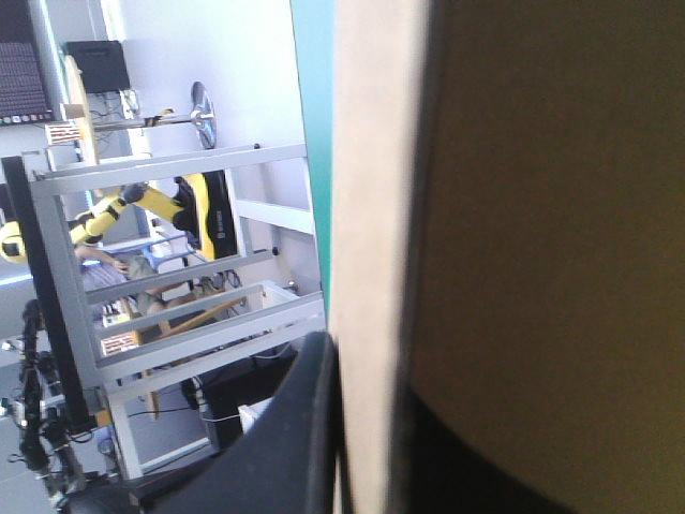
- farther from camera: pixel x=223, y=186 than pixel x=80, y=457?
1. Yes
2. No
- 1. Yes
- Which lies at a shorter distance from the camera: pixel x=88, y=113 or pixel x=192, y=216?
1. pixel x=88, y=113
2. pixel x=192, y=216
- 1. pixel x=88, y=113
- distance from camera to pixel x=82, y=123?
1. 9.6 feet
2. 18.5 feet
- 1. 9.6 feet
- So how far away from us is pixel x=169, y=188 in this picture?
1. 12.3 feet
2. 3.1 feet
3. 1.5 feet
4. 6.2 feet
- 1. 12.3 feet
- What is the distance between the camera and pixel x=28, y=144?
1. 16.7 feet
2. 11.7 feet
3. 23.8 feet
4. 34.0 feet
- 1. 16.7 feet
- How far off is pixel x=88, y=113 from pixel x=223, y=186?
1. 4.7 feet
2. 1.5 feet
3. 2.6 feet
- 3. 2.6 feet
